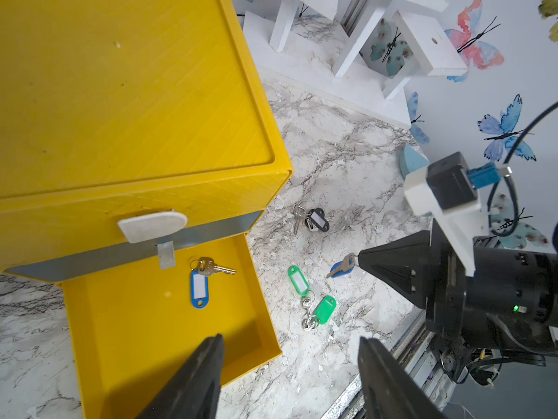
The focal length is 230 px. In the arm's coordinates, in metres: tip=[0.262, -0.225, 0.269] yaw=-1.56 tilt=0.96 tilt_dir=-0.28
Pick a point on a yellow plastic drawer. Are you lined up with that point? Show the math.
Yellow plastic drawer: pixel (138, 328)
Where the gripper would land if lowered vertically: (215, 334)
Gap right in the picture ≈ -0.091 m
Gap up in the picture ≈ 0.007 m
Picture right, in the arm's axes = (cos(yaw), sin(yaw)) = (cos(-1.56), sin(-1.56)) = (0.011, -1.000)
Picture up, in the arm's axes = (-sin(yaw), cos(yaw)) = (1.000, 0.011)
Move = gap right × picture right + gap up × picture up = -0.091 × (0.011, -1.000) + 0.007 × (1.000, 0.011) = (0.006, 0.091) m
New position = tip + move = (0.262, -0.225) + (0.006, 0.091) = (0.268, -0.134) m
Distance to move = √(0.006² + 0.091²) = 0.091 m
Lined up (within 0.02 m)? 0.091 ≥ 0.02, so no
